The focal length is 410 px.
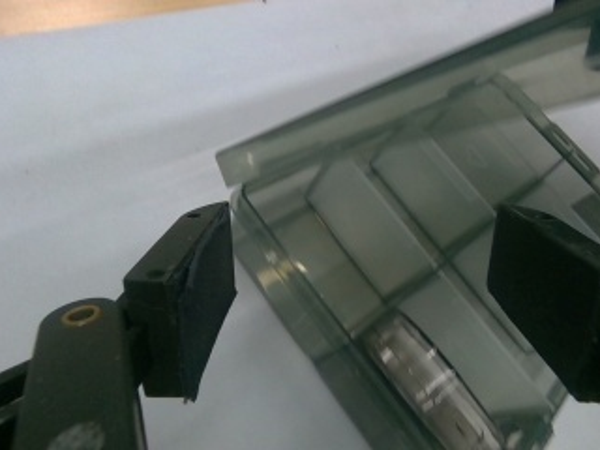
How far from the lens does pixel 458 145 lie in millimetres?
229

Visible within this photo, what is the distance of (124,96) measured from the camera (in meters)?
0.195

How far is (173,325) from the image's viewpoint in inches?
2.84

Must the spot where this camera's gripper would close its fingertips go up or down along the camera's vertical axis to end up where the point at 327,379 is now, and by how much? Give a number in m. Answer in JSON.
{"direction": "down", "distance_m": 0.053}

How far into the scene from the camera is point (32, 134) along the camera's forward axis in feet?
0.565

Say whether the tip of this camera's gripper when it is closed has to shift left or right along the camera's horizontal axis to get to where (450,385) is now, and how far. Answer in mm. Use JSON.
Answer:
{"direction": "right", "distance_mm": 32}

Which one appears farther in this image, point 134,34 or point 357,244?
point 134,34

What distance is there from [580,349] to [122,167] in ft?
0.566

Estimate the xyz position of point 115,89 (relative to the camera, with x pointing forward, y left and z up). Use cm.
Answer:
(19.5, 8.7, 6.4)

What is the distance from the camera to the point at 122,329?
6.8 centimetres

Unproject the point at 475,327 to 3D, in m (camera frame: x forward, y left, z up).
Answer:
(0.149, -0.066, -0.038)

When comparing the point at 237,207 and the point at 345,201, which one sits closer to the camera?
the point at 237,207

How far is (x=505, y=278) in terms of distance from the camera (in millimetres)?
98

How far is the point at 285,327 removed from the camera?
0.540 ft

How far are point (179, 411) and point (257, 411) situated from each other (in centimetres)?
2.7

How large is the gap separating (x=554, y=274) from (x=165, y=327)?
0.076 m

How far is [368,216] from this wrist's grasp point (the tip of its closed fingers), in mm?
59

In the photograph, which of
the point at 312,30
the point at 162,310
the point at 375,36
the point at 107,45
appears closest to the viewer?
the point at 162,310

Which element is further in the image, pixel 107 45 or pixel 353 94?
pixel 353 94

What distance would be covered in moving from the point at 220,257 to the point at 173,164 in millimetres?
104

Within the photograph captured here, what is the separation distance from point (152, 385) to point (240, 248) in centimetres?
9.7

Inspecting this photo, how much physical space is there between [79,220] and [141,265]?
0.103 meters

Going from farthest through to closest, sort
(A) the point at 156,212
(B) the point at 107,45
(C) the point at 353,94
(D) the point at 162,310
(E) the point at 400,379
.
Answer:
(C) the point at 353,94
(B) the point at 107,45
(A) the point at 156,212
(E) the point at 400,379
(D) the point at 162,310

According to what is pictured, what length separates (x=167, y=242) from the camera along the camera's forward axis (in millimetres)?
84

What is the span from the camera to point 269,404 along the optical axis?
15.1 cm

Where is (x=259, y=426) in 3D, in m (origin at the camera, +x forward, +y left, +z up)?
(0.146, 0.014, -0.072)

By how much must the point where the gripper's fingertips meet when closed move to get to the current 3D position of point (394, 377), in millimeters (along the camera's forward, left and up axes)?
(13, -13, -41)
